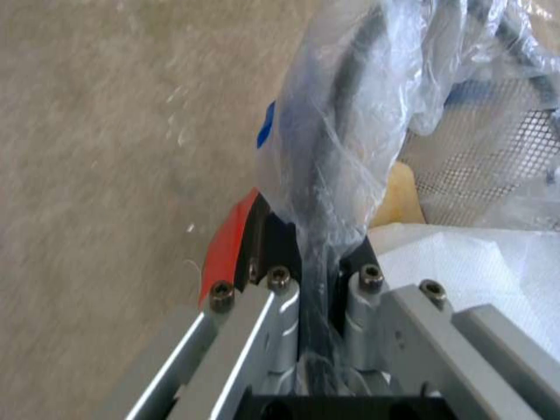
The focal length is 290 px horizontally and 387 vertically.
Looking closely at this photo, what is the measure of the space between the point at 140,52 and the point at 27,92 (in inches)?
6.17

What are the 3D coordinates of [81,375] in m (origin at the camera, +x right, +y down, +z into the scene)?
(-0.265, 0.166, 0.377)

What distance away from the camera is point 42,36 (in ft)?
1.350

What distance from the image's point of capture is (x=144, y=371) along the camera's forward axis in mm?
64

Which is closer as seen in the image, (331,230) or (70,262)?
(331,230)

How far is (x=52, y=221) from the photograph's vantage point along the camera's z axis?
15.27 inches

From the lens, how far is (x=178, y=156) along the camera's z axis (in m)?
0.455

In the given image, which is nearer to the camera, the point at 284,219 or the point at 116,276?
the point at 284,219

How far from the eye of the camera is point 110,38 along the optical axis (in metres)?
0.442

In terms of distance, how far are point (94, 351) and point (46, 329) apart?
0.062 meters

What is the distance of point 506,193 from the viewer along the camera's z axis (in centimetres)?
19.3

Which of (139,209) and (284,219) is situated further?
(139,209)

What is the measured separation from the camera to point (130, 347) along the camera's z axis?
0.399 m

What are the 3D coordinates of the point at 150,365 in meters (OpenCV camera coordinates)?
(-0.030, 0.027, 0.066)

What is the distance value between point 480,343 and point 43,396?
18.98 inches

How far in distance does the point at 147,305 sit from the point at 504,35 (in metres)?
0.442

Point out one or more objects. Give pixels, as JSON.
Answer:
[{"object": "red wall", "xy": [230, 245]}]

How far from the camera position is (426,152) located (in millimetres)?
216
